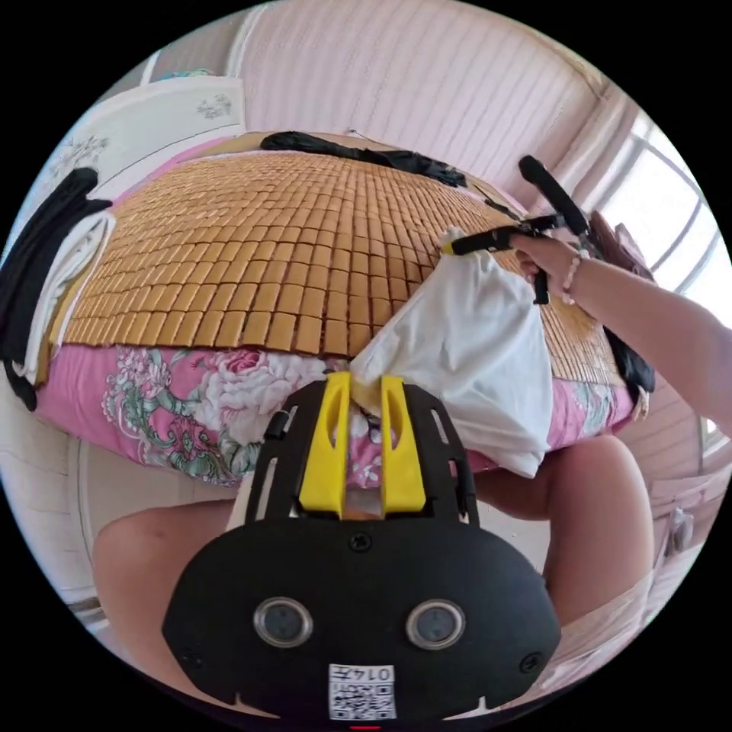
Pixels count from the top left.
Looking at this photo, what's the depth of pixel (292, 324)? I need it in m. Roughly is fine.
About 0.20 m
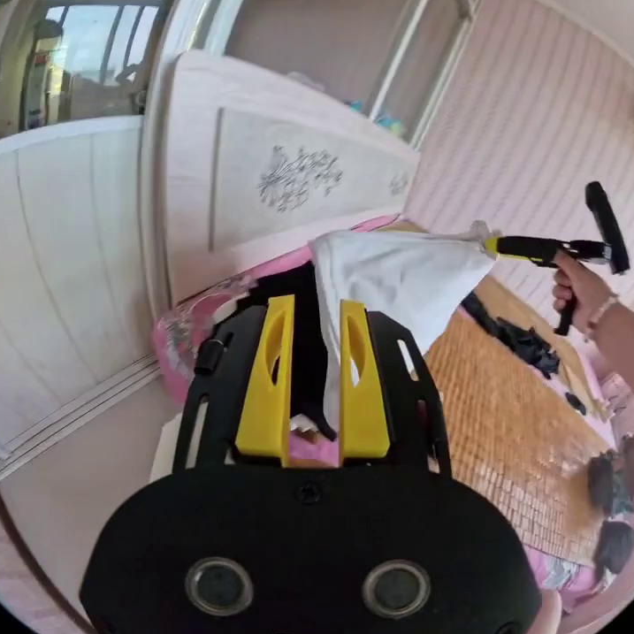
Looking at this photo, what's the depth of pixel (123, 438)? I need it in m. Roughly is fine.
About 0.60 m
